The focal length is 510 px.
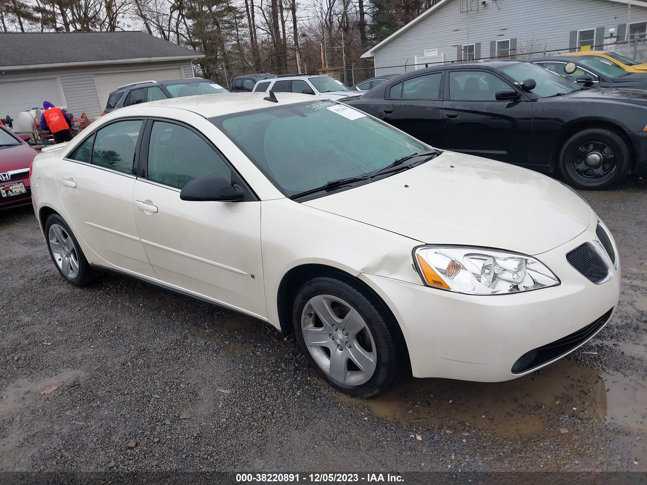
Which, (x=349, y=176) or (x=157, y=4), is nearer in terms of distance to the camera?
(x=349, y=176)

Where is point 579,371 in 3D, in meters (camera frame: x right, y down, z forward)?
(1.46, 0.73, 2.88)

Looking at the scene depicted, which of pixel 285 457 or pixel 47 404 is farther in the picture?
pixel 47 404

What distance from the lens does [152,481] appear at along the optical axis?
2.40 m

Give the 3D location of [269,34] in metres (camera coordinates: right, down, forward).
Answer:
(-4.11, -15.69, 38.19)

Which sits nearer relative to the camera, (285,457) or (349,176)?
(285,457)

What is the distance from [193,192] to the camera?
2.85 m

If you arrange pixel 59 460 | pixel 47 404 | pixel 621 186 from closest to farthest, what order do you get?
1. pixel 59 460
2. pixel 47 404
3. pixel 621 186

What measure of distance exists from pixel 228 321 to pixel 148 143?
1.42 meters

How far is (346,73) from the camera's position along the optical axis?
2878 centimetres

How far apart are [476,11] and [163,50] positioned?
653 inches

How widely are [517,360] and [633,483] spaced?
0.65 m

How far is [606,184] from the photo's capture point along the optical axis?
6020 millimetres

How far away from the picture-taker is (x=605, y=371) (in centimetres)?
285

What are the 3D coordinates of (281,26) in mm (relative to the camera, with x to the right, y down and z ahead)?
(-3013, -15684, 36656)

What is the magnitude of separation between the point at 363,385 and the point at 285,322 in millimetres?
597

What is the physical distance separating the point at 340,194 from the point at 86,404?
6.41 feet

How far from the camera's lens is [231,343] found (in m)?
3.54

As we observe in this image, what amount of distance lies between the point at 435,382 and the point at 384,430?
20.1 inches

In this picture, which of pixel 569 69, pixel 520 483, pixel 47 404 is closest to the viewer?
pixel 520 483

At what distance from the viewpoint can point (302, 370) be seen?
3.15 metres

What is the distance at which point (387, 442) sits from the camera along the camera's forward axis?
8.18 feet

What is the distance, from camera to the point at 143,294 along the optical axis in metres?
4.48
